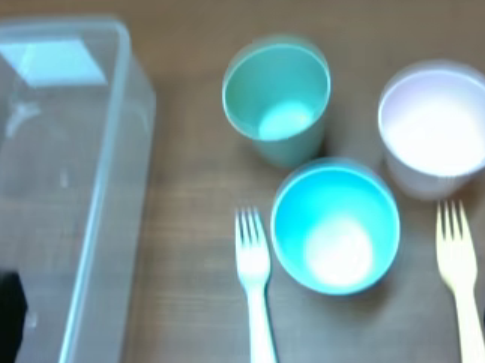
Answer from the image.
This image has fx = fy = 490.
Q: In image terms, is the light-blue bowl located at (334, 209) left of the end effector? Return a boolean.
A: False
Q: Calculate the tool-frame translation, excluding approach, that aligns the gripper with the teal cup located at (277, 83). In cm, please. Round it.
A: Right 2 centimetres and down 6 centimetres
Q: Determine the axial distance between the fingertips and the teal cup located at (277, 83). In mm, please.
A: 296 millimetres
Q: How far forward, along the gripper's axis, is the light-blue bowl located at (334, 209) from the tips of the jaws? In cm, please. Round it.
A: 22 centimetres
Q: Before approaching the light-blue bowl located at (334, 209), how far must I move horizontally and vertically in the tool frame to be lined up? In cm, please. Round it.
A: Right 6 centimetres and down 13 centimetres
